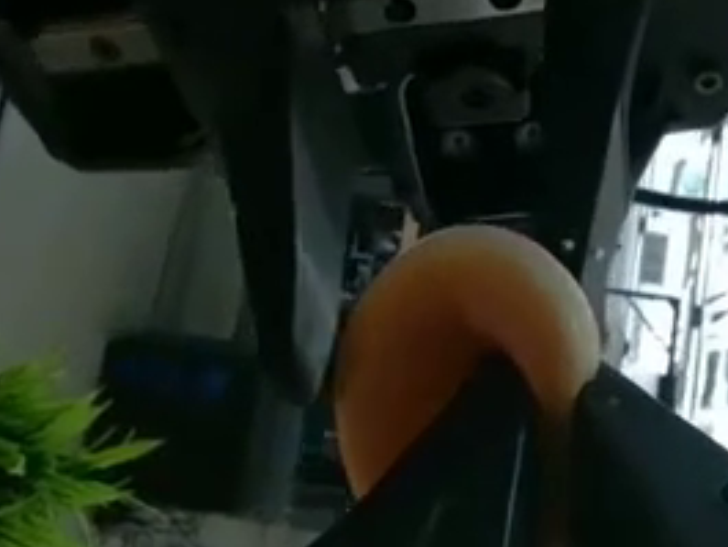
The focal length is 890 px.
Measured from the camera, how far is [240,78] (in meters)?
0.14

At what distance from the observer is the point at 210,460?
9.050 feet

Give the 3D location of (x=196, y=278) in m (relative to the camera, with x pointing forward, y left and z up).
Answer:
(3.146, 0.559, -0.016)

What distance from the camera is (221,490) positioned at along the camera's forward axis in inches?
108.63

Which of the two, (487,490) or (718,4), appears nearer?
(487,490)

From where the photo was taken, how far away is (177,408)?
2.78 meters

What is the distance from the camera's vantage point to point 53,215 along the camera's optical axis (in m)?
2.43

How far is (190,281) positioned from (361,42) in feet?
9.89

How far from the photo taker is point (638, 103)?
150 millimetres

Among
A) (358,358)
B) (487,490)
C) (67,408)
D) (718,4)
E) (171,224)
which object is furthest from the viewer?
(171,224)

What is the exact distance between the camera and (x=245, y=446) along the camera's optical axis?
2.72m

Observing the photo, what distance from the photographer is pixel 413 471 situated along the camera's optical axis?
7.4 centimetres

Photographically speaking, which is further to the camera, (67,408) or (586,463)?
(67,408)

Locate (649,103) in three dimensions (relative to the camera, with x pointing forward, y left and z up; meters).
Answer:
(0.151, -0.050, 0.030)

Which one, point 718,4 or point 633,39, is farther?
point 718,4

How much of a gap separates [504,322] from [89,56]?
12.0cm

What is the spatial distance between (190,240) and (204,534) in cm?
98.6

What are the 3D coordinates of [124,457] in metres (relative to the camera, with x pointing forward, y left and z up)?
(0.461, 0.116, -0.090)

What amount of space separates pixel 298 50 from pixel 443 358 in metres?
0.06

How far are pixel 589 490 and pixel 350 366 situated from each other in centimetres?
3.3

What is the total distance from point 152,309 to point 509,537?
3.08m

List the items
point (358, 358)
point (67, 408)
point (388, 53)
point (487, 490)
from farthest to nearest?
point (67, 408) > point (388, 53) > point (358, 358) > point (487, 490)

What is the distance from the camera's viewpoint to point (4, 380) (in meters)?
0.45
